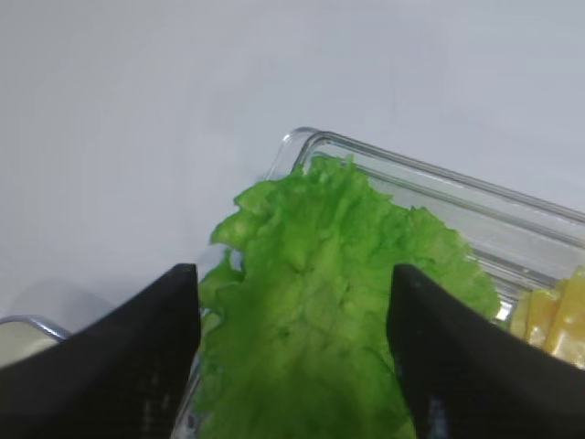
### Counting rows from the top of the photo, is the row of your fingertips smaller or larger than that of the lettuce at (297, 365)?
The row number is smaller for the fingertips.

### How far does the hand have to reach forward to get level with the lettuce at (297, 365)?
The fingertips would come level with the lettuce at (297, 365) after a forward move of 32 mm.

